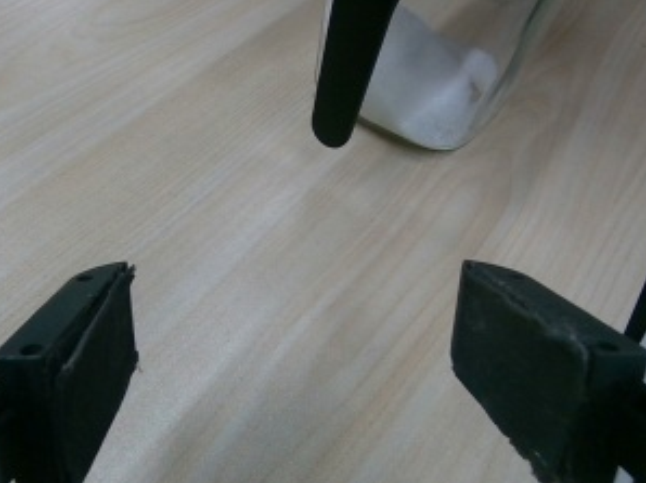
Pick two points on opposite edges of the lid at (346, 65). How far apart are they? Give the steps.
Actual size ≈ 1.6 cm
Edge pixels: (322, 57), (371, 74)
Size in the image = √((371 - 322)² + (74 - 57)²) = 52 px
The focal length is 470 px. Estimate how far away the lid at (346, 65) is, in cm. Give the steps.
Distance from the camera = focal length × actual size / size in the image = 470 × 1.6 / 52 = 14.5 cm
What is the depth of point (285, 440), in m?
0.128
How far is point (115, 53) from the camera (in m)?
0.227
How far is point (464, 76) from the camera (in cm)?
22.0
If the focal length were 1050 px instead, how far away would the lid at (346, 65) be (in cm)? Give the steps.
Distance from the camera = focal length × actual size / size in the image = 1050 × 1.6 / 52 = 32.3 cm
